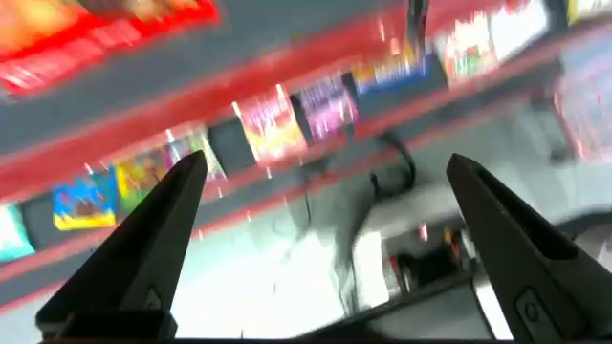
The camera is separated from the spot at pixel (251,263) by 114.0 cm.
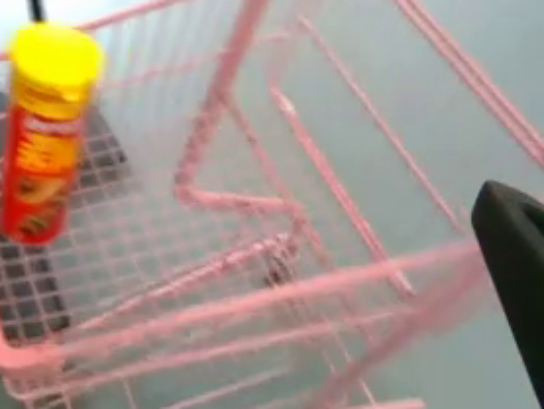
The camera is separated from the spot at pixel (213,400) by 113.5 cm.
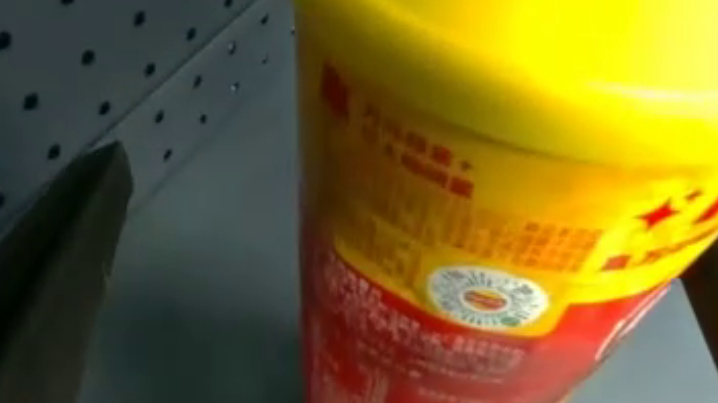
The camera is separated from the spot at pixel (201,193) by 30.3 cm.
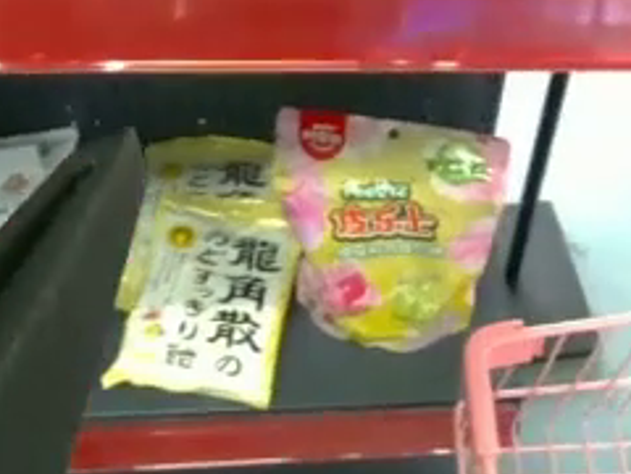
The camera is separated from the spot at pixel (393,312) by 70.1 cm.
